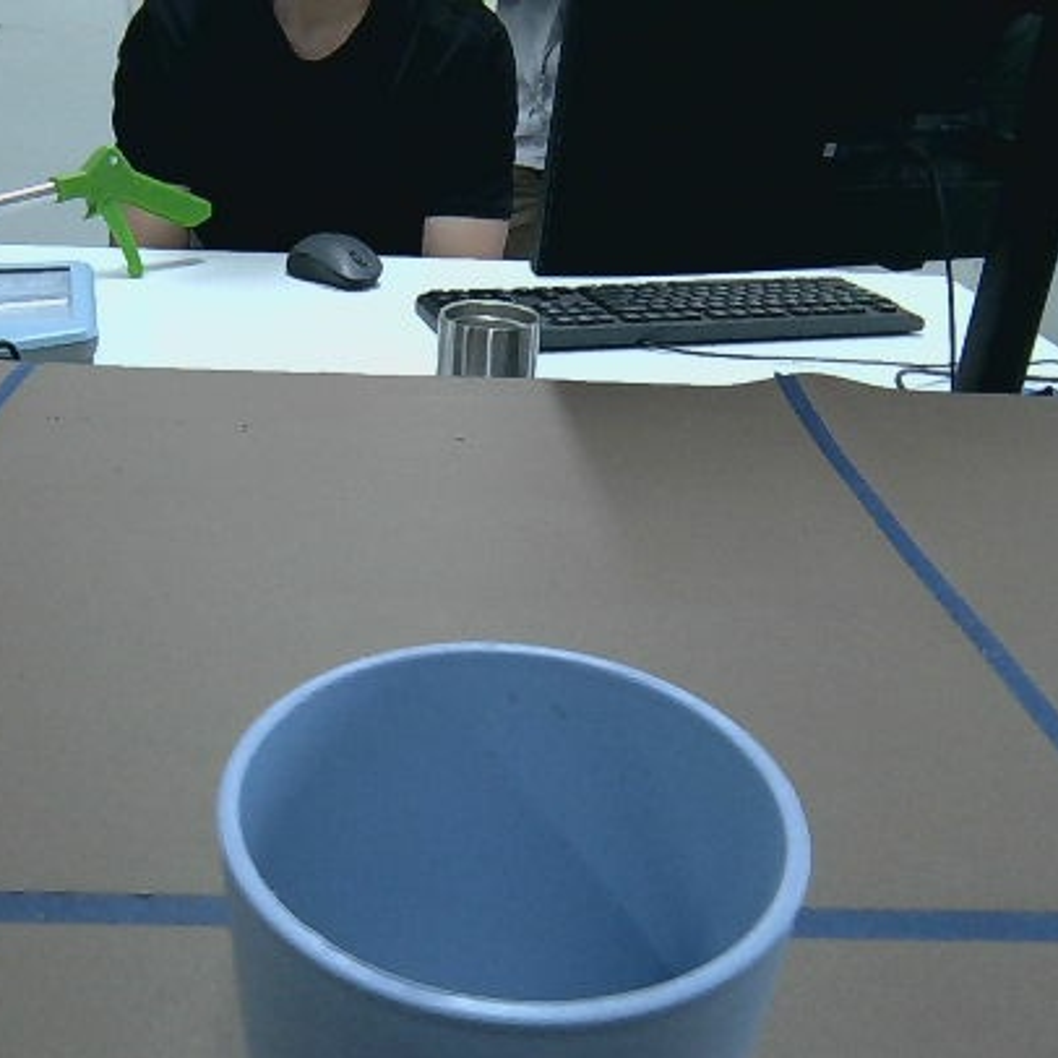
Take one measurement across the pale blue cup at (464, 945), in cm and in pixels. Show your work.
Actual size ≈ 6.6 cm
Edge pixels: (235, 945), (783, 945)
Size in the image = 783 - 235 = 548 px
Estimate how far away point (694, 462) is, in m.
0.55
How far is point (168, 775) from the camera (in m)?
0.34
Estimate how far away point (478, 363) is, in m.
0.67
